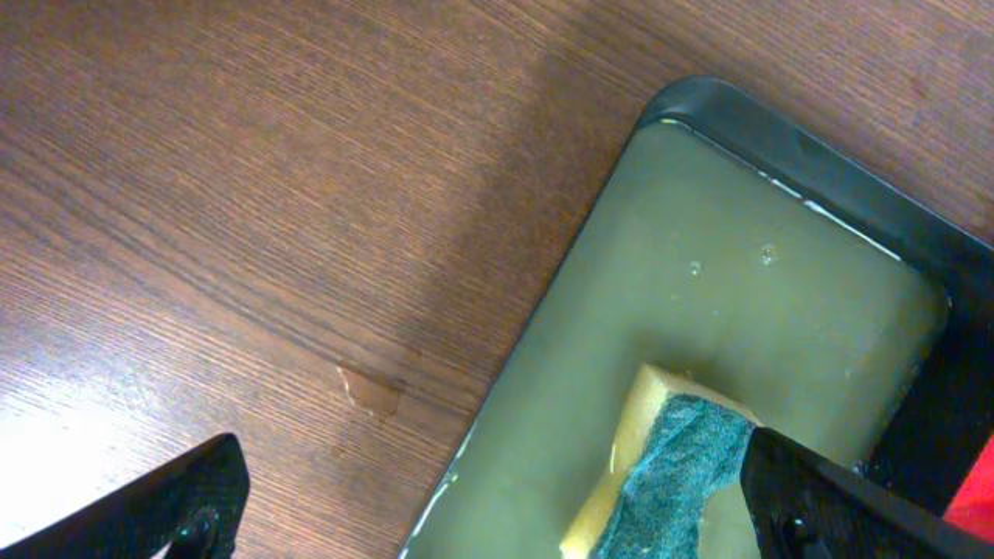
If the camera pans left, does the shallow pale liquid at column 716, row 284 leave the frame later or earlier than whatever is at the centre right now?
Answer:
Earlier
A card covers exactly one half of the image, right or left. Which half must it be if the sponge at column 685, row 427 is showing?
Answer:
Left
